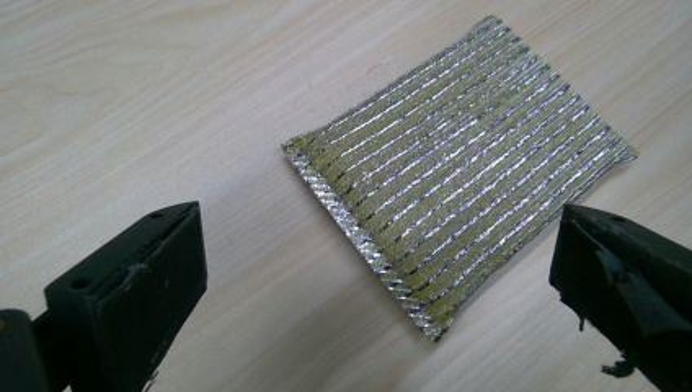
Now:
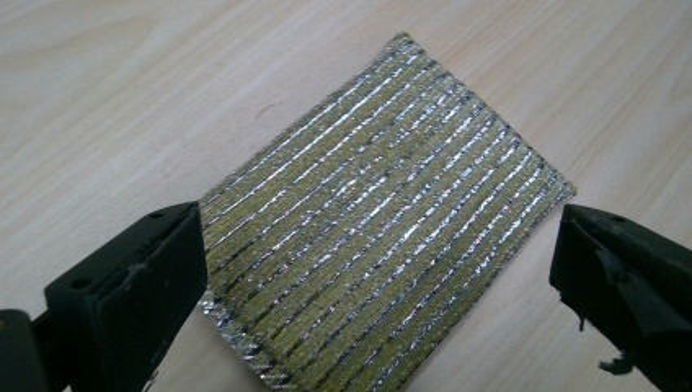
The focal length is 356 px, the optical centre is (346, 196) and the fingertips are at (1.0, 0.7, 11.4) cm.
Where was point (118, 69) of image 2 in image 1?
[263, 27]
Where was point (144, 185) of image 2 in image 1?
[280, 113]
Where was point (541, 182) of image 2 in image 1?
[607, 140]
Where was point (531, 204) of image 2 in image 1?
[597, 157]
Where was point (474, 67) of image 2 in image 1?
[548, 50]
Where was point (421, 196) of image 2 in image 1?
[505, 137]
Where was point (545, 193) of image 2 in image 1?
[610, 149]
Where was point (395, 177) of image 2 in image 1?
[486, 119]
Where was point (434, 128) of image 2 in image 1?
[518, 87]
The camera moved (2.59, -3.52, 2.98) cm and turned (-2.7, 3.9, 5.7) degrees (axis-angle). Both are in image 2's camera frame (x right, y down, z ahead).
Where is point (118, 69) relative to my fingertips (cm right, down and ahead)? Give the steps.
Match in image 1: (263, 27)
Lens distortion: small
Corrected for the turn = (263, 27) rotated by (2.7, -3.9, -5.7) degrees = (217, 13)
Parallax in x = 217 - 118 = 99 px
Pixels from centre = 217 - 346 = -129 px
Depth = (focal length * move right - pixels from centre * move ahead) / parallax = (356 * 2.59 - (-129) * 2.98) / 99 = (922.04 - (-384.42)) / 99 = 1306.46 / 99 = 13.2 cm
Right of the camera: about -8.6 cm
Down from the camera: about -4.8 cm
Offset = (right, down, depth) - fingertips = (-8.6, -4.8, 13.2) - (1.0, 0.7, 11.4) = (-9.6, -5.5, 1.8) cm
Would closing now pinch that exact spot? no
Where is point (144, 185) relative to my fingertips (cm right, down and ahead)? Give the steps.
Match in image 1: (280, 113)
Lens distortion: small
Corrected for the turn = (280, 113) rotated by (2.7, -3.9, -5.7) degrees = (245, 102)
Parallax in x = 245 - 144 = 101 px
Pixels from centre = 245 - 346 = -101 px
Depth = (focal length * move right - pixels from centre * move ahead) / parallax = (356 * 2.59 - (-101) * 2.98) / 101 = (922.04 - (-300.98)) / 101 = 1223.02 / 101 = 12.1 cm
Right of the camera = (x - centre x) * depth / focal length = (144 - 346) * 12.1 / 356 = -6.9 cm
Down from the camera = (y - centre y) * depth / focal length = (185 - 196) * 12.1 / 356 = -0.4 cm
Offset = (right, down, depth) - fingertips = (-6.9, -0.4, 12.1) - (1.0, 0.7, 11.4) = (-7.9, -1.1, 0.7) cm
Would closing now pinch that exact spot? no
